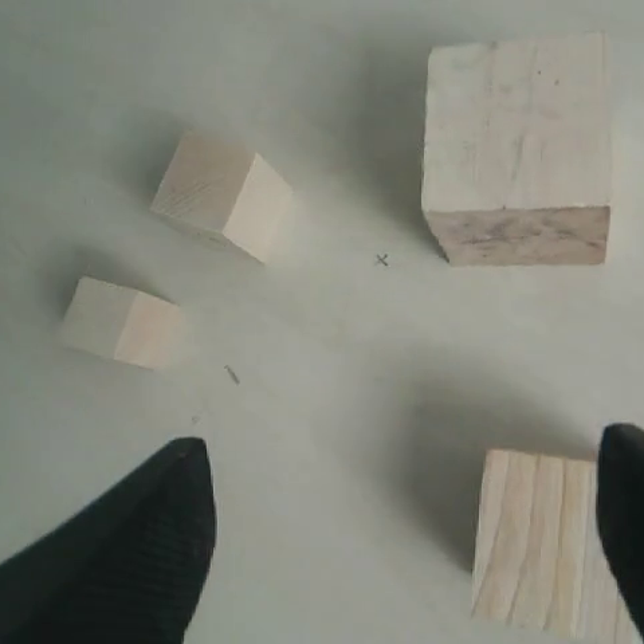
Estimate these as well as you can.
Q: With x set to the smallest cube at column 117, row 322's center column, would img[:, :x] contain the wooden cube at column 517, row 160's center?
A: no
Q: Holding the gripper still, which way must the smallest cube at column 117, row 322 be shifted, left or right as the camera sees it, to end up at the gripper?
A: right
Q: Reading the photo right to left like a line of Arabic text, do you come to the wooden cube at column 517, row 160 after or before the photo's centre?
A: before
